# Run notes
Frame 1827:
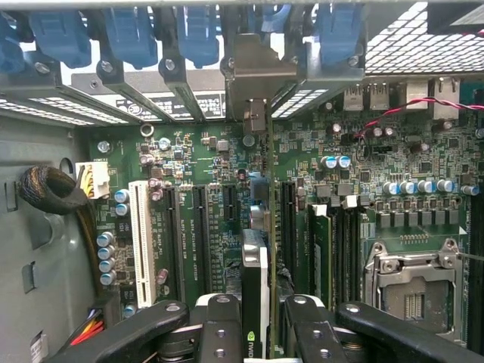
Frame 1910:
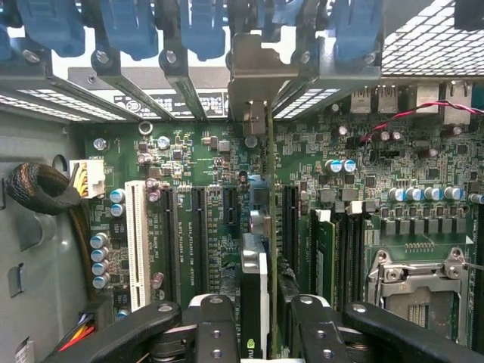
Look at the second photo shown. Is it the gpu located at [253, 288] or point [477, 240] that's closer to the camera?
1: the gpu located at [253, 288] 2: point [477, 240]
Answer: 1
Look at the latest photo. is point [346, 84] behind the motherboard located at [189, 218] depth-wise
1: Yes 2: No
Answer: 2
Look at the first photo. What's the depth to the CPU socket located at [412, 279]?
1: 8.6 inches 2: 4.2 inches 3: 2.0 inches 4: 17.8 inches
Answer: 1
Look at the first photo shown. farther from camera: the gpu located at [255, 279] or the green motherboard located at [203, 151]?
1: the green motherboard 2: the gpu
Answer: 1
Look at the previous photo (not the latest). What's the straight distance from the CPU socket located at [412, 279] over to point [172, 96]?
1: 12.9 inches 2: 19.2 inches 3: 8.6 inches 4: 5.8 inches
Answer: 3
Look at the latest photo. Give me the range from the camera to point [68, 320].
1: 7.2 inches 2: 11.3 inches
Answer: 1
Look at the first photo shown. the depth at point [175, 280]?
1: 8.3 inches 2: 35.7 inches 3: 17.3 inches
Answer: 1
